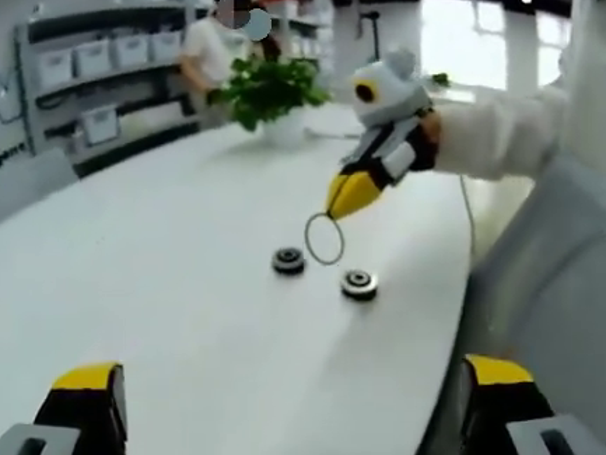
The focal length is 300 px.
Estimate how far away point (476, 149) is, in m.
0.282
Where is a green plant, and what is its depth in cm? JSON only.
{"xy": [263, 90], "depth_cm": 81.6}
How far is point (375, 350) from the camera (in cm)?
26.4
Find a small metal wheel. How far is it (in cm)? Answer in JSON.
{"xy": [357, 283], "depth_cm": 32.6}
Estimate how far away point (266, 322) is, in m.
0.310
